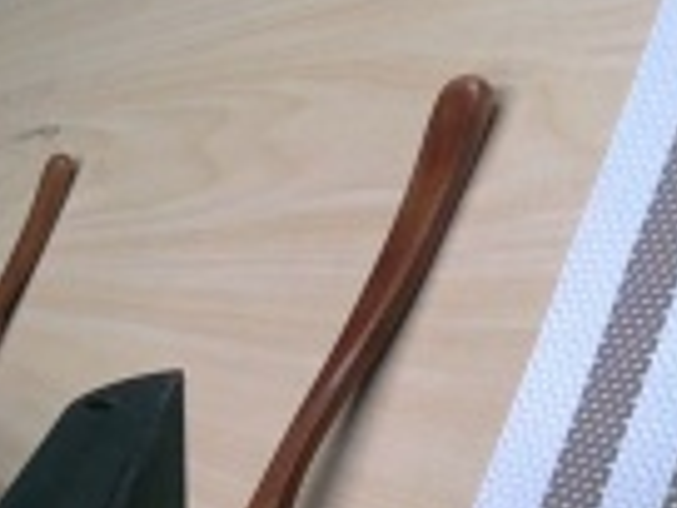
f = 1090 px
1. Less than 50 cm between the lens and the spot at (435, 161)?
Yes
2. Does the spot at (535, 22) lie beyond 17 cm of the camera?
Yes
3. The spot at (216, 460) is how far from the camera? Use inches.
10.0
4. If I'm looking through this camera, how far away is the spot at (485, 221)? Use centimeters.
22.4
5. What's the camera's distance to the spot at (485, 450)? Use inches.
7.6
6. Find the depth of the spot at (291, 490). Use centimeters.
21.5
